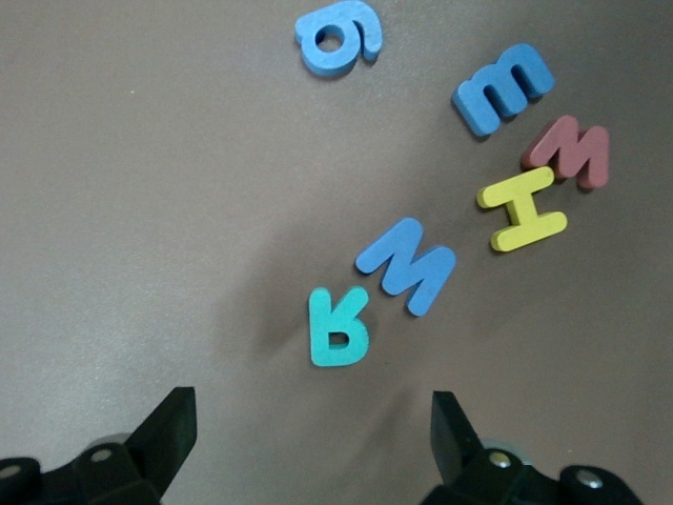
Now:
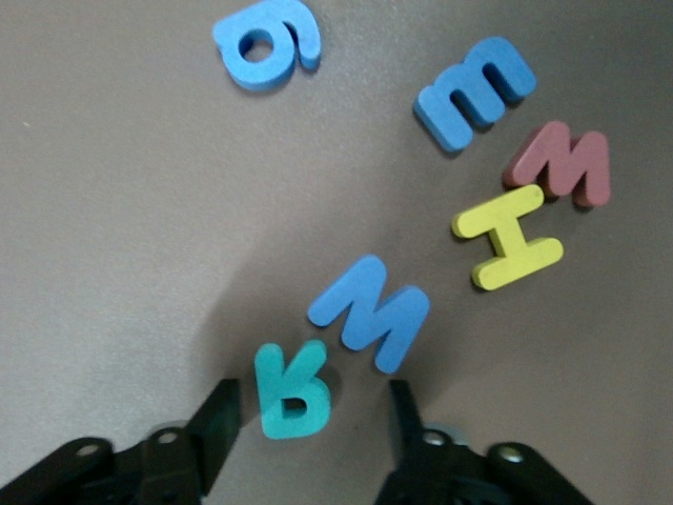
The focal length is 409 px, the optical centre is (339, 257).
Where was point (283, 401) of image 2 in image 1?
[330, 334]
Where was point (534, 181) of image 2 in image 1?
[547, 164]
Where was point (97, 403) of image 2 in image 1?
[171, 330]
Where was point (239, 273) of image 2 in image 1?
[299, 226]
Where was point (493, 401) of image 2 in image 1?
[501, 347]
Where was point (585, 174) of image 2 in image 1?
[588, 160]
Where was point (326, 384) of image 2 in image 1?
[367, 322]
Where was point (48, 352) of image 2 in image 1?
[134, 285]
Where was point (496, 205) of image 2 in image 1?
[515, 182]
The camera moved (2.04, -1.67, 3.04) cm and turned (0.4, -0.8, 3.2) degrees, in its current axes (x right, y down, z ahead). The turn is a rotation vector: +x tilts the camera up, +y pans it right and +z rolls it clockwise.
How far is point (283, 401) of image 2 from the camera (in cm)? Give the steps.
Match in image 1: (330, 334)
Lens distortion: small
With the camera's turn undone = (330, 334) rotated by (-0.4, 0.8, -3.2) degrees = (340, 337)
Disparity in y = 337 − 401 = -64 px
Pixels from centre = 337 − 257 = 80 px
Depth = (focal length × move down − pixels from centre × move ahead) / disparity = (409 × (-1.67) − 80 × 3.04) / (-64) = (-683.03 − 243.2) / (-64) = -926.23 / (-64) = 14.5 cm
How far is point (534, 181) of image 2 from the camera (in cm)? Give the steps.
Match in image 1: (547, 164)
Lens distortion: small
With the camera's turn undone = (547, 164) rotated by (-0.4, 0.8, -3.2) degrees = (548, 155)
Disparity in y = 155 − 181 = -26 px
Pixels from centre = 155 − 257 = -102 px
Depth = (focal length × move down − pixels from centre × move ahead) / disparity = (409 × (-1.67) − (-102) × 3.04) / (-26) = (-683.03 − (-310.08)) / (-26) = -372.95 / (-26) = 14.3 cm
